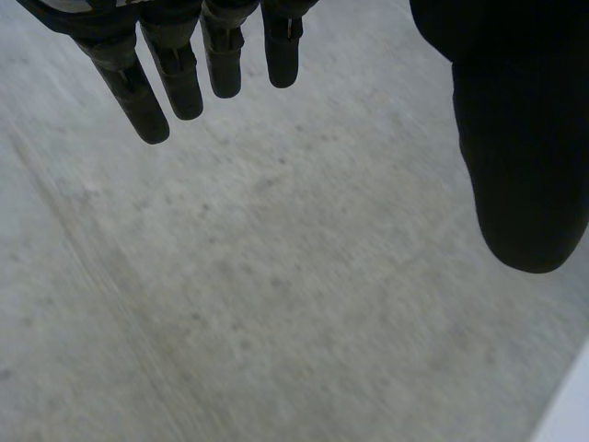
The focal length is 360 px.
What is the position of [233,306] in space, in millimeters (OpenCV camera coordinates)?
(-90, 119, 524)

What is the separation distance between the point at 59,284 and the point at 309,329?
35.2 centimetres

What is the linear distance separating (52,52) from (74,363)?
62.0 centimetres

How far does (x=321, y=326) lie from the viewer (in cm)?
53.9

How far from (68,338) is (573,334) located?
808mm

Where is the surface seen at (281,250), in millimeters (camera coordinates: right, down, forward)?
(-23, 43, 593)

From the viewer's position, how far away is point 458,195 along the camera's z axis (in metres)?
0.764

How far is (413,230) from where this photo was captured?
68.3 cm

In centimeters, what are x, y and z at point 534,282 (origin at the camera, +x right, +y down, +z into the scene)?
(45.6, 11.1, 68.4)

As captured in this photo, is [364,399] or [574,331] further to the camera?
[574,331]

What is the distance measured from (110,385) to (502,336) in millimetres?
598

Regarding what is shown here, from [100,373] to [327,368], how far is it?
29.2 centimetres

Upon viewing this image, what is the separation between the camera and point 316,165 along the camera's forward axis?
71.5 centimetres

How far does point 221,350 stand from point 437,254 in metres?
0.420

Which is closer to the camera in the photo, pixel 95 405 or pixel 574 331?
pixel 95 405

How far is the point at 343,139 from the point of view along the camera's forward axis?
0.774 metres

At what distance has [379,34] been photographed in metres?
1.045

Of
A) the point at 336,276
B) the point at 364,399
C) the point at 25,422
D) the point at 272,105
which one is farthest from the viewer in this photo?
the point at 272,105

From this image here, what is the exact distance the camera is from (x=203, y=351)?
48.2 cm

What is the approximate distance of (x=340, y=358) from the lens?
520 millimetres

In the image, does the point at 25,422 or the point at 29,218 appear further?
the point at 29,218

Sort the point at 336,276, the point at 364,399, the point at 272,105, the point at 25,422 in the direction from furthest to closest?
the point at 272,105 → the point at 336,276 → the point at 364,399 → the point at 25,422

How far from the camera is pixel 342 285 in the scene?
0.584m
